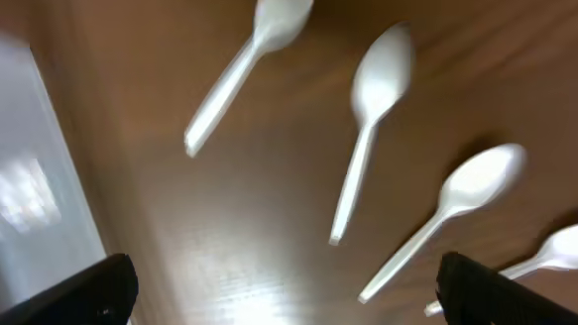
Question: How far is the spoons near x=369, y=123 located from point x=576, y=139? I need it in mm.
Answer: Approx. 171mm.

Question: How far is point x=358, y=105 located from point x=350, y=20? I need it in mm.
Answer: Approx. 66mm.

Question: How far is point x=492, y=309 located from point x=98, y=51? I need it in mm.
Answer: Approx. 288mm.

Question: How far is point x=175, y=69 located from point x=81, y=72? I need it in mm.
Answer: Approx. 75mm.

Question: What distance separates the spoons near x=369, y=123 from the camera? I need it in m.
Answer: Approx. 0.260m.

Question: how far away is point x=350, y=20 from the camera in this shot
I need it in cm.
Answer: Approx. 24.9cm.

